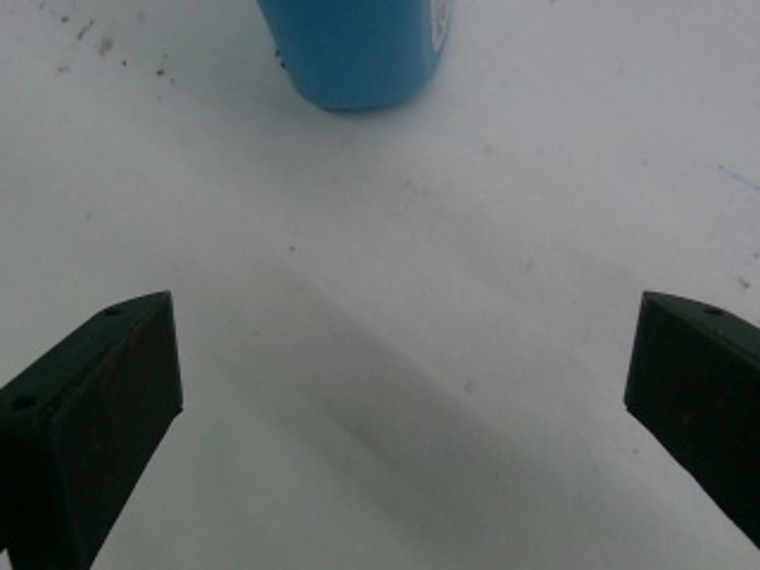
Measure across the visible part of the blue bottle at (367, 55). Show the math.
Actual span ≈ 4.0 cm
Endpoints: (281, 55), (438, 55)
Span in the image = 438 - 281 = 157 px
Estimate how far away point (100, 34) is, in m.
0.168
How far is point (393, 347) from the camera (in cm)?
13.8
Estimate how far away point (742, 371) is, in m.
0.070
